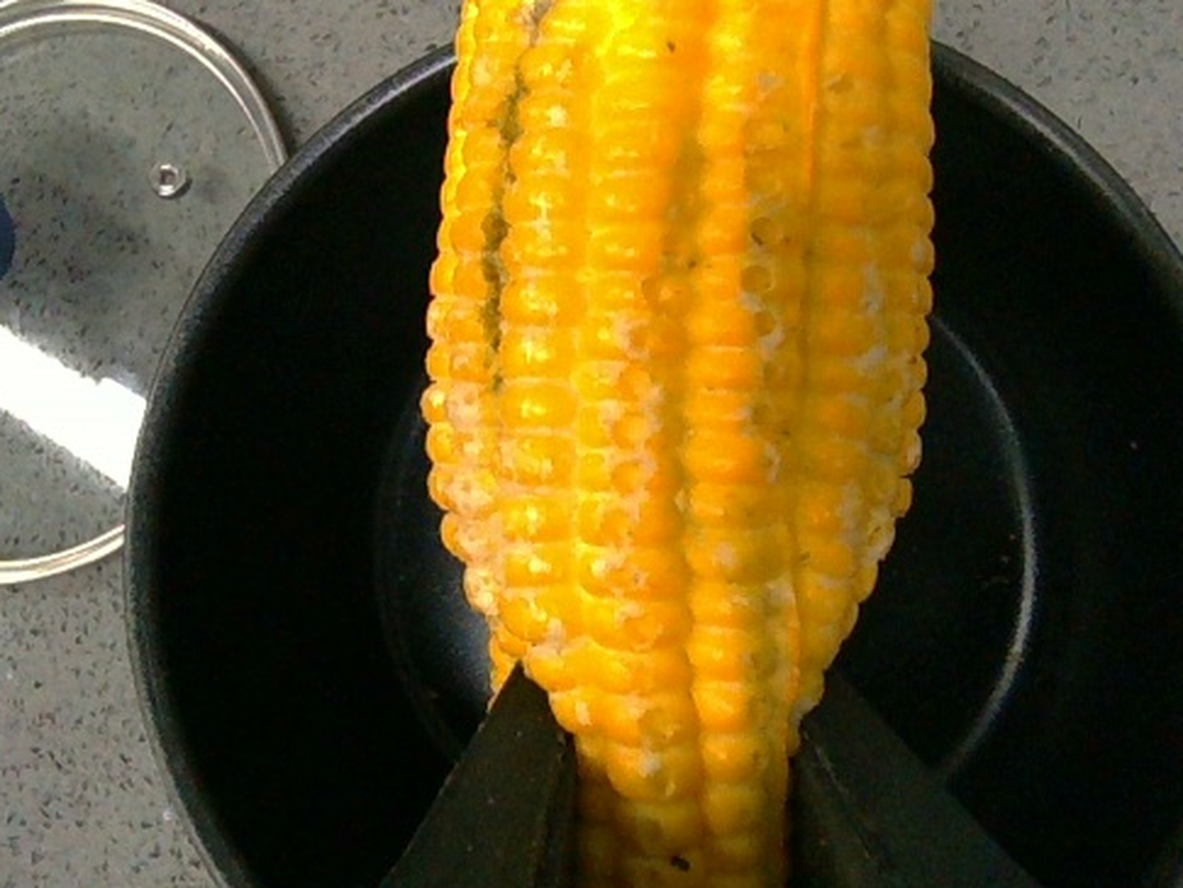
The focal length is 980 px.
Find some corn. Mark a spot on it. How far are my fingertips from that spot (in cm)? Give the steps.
Where the fingertips would meet: at (633, 637), depth ≈ 10.0 cm
Corn: at (679, 308), depth ≈ 7.9 cm
Forward = object depth - fingertip depth = 7.9 - 10.0 = -2.1 cm
Right of the fingertips ≈ 0.2 cm
Down from the fingertips ≈ -3.1 cm
Straight-line distance = √(forward² + right² + down²) = √((-2.1)² + 0.2² + (-3.1)²) = 3.7 cm
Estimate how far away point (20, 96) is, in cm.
28.5
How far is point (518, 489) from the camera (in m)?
0.08
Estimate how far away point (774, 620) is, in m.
0.08
